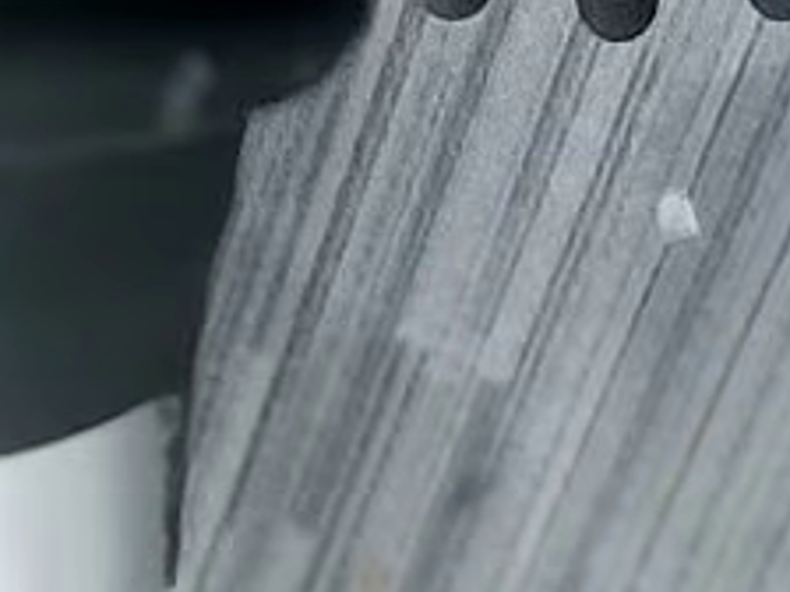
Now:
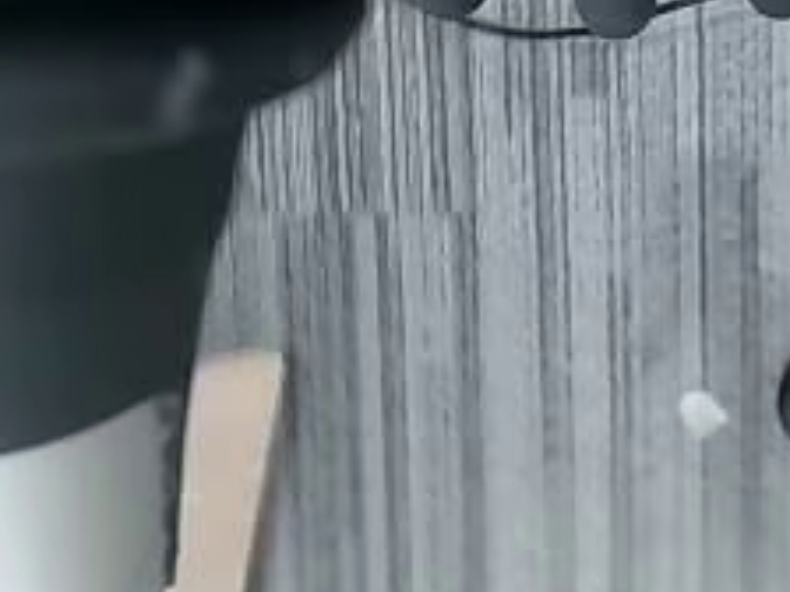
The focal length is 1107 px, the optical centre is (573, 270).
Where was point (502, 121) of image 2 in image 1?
out of view
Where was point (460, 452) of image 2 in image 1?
[432, 161]
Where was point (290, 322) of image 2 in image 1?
out of view
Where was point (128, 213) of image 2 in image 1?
on the gripper
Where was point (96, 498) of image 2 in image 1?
on the gripper
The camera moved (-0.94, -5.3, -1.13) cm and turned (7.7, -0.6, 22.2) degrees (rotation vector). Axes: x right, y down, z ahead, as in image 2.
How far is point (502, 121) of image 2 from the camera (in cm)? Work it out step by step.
Match in image 1: out of view, so can't triangulate
Depth by eye ≈ 63.7 cm
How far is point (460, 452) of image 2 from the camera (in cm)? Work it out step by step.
Match in image 1: (432, 161)
Lens distortion: small
Corrected for the turn = (432, 161) rotated by (-7.7, 0.6, -22.2) degrees = (441, 365)
Disparity in y = 365 - 452 = -87 px
Pixels from centre = 365 - 270 = 95 px
Depth = (focal length · move down - pixels from centre · move ahead) / disparity = (1107 · (-5.3) - 95 · (-1.13)) / (-87) = (-5867.1 - (-107.35)) / (-87) = -5759.75 / (-87) = 66.2 cm
